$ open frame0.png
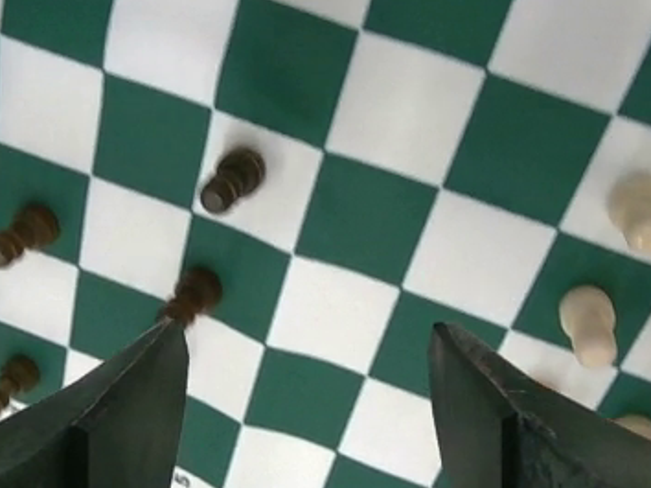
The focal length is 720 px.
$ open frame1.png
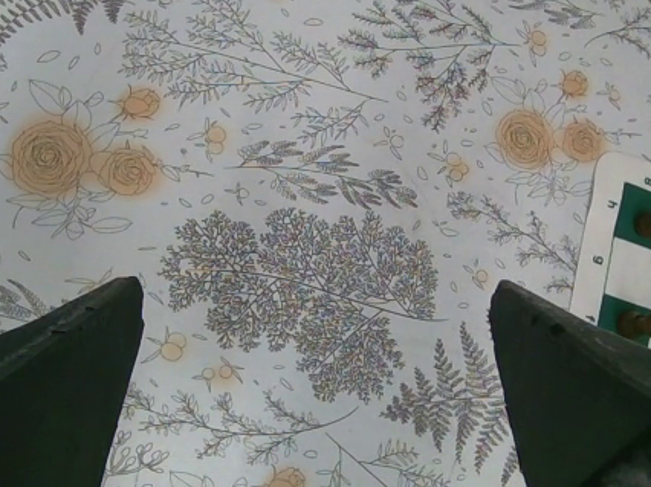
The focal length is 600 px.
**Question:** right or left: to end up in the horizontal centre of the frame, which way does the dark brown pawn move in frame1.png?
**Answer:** Left

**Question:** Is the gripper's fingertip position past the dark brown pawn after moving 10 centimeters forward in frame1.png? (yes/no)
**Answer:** No

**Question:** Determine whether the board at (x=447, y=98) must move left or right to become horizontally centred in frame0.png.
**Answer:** Left

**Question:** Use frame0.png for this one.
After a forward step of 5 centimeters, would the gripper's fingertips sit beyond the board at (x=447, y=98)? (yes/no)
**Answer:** No

